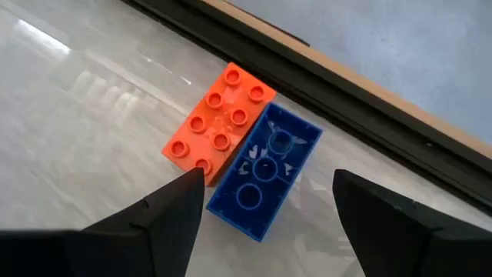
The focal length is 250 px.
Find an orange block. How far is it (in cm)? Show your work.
Position in the image: (219, 124)
Edges: (186, 170), (251, 75)
Apparent size = √((251 − 186)² + (170 − 75)²) = 115 px
Actual size ≈ 6.3 cm
Distance from the camera = focal length × actual size / apparent size = 250 × 6.3 / 115 = 13.7 cm
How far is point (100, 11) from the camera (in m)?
0.180
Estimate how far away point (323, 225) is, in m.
0.146
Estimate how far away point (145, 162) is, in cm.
15.8
